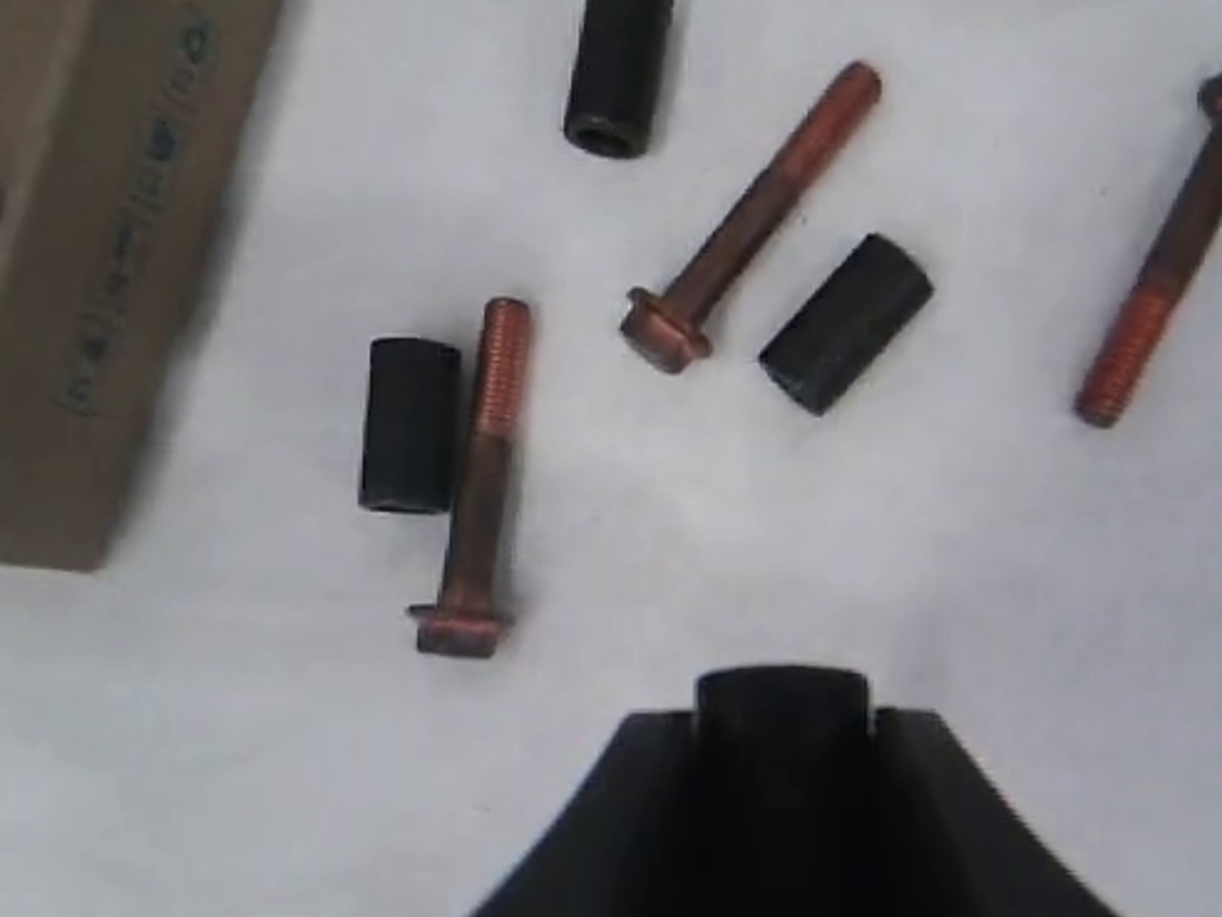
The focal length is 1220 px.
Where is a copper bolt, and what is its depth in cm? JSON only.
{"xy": [664, 324], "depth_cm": 24.0}
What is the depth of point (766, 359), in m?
0.240
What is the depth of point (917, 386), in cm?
24.7
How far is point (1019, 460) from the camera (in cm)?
24.3
